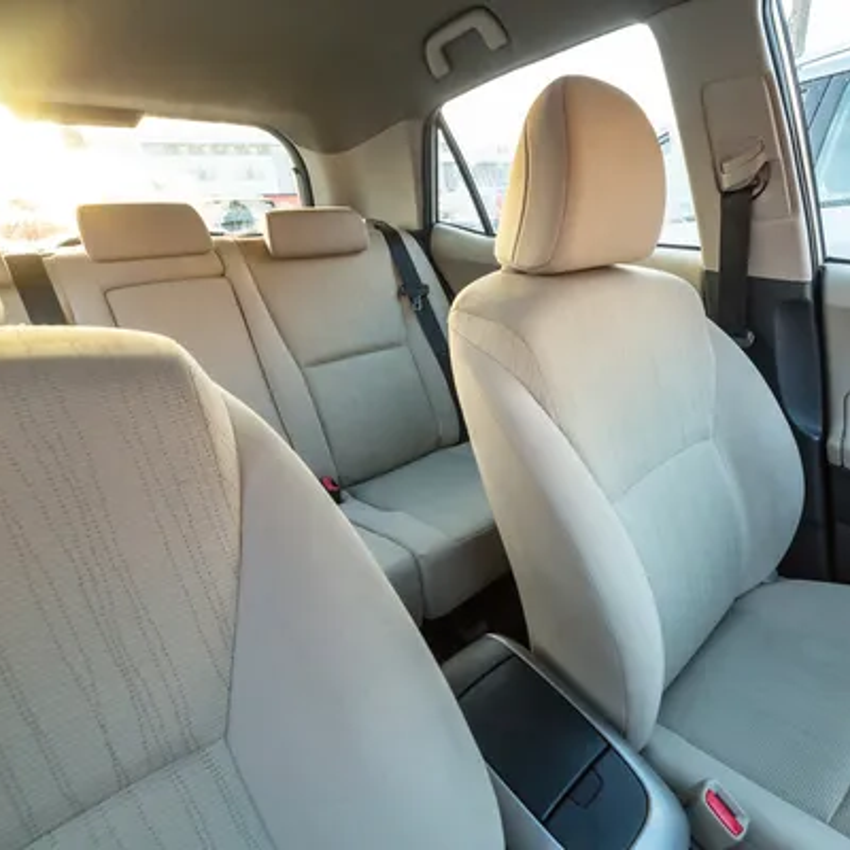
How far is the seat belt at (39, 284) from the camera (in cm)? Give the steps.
Endpoints: (23, 253), (49, 325)
Actual span ≈ 19.4 cm
Apparent span = √((49 − 23)² + (325 − 253)²) = 77 px
Focal length ≈ 670 px
Depth = focal length × actual span / apparent span = 670 × 19.4 / 77 = 168.8 cm
